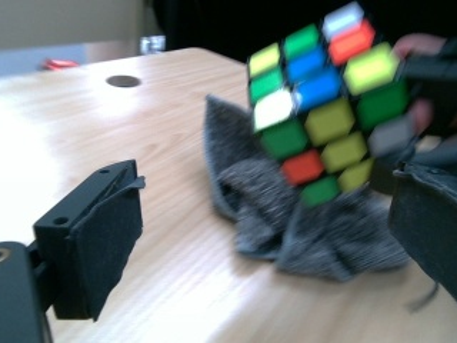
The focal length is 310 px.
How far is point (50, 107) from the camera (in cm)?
35.8
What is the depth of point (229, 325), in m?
0.184
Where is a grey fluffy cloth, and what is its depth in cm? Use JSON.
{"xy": [329, 240], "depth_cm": 23.2}
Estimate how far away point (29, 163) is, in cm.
27.4
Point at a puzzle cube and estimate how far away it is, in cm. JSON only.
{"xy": [329, 96], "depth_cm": 15.0}
